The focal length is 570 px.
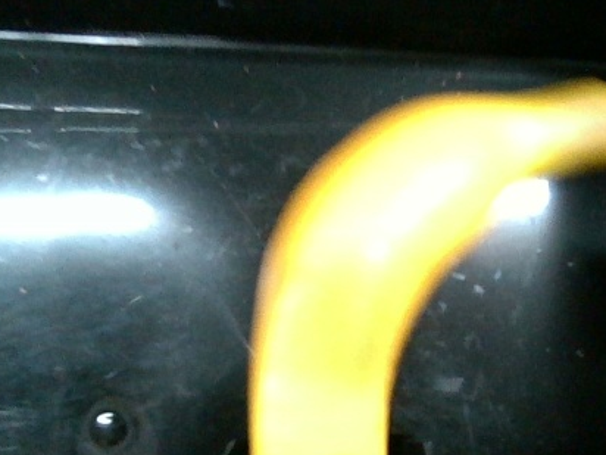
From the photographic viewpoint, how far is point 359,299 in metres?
0.129

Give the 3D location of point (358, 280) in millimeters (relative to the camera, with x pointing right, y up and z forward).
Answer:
(13, -12, 129)

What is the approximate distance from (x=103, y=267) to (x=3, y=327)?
1.29 inches

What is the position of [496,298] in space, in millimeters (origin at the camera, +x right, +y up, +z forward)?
(55, -20, 155)

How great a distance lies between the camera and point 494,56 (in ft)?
0.522

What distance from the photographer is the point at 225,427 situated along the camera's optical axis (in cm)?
15.9

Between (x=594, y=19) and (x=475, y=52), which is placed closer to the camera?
(x=594, y=19)

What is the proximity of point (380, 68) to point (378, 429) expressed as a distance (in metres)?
0.097

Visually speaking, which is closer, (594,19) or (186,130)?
(594,19)

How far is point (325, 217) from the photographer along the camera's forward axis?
0.132 metres

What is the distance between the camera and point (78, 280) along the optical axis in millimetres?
165

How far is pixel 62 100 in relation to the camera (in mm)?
168

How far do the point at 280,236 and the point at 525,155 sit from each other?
6.5 cm

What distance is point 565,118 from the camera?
5.60 inches

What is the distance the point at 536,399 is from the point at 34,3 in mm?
169

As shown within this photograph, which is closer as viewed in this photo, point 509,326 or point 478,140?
point 478,140

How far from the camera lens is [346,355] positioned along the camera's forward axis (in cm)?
12.9

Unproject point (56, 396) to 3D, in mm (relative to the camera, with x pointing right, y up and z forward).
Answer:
(-69, -48, 164)

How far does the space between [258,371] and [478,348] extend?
0.064 m

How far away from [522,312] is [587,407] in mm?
33

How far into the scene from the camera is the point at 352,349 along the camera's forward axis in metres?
0.129
